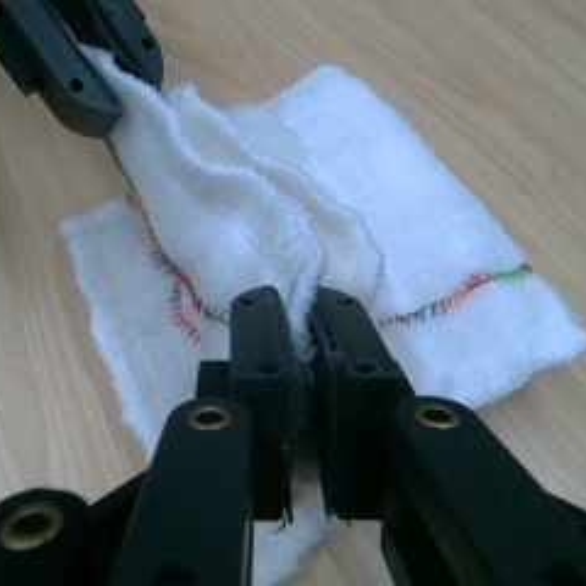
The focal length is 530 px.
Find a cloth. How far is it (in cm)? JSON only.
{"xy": [269, 181], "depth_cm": 11.3}
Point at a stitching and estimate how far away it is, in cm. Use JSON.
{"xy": [433, 311], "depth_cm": 13.8}
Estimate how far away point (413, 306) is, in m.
0.14
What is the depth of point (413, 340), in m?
0.13
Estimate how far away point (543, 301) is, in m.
0.15
